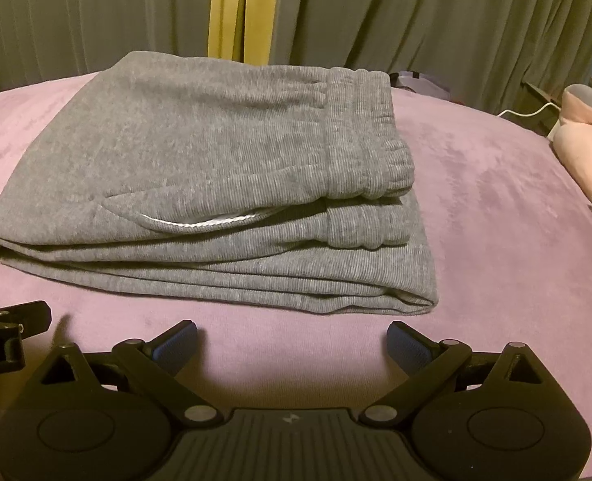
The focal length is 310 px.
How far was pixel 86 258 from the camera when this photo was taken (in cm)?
14.7

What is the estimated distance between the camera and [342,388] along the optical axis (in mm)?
149

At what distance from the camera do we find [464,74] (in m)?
0.93

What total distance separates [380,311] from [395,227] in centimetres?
5.1

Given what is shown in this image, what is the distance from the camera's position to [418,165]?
10.63 inches

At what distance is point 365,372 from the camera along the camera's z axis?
156 mm

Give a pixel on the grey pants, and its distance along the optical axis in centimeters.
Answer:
(205, 187), 14.6 centimeters

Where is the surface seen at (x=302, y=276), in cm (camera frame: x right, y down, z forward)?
(0.4, 1.9, 16.2)

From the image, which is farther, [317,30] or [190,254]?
[317,30]

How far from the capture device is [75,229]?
0.441ft

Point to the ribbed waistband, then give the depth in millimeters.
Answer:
(365, 137), 169 millimeters

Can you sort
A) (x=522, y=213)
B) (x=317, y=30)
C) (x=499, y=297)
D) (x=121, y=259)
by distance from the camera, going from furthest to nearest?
(x=317, y=30) > (x=522, y=213) > (x=499, y=297) > (x=121, y=259)

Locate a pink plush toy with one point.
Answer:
(583,146)

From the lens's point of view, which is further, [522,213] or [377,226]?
[522,213]

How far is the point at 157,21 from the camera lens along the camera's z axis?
776 millimetres

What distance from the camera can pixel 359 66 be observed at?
98.7 cm

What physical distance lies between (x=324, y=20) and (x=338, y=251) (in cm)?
100.3

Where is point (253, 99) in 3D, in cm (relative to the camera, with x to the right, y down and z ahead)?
(-3.1, -10.6, 21.0)

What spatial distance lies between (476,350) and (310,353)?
111 millimetres

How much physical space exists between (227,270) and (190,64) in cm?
21.1
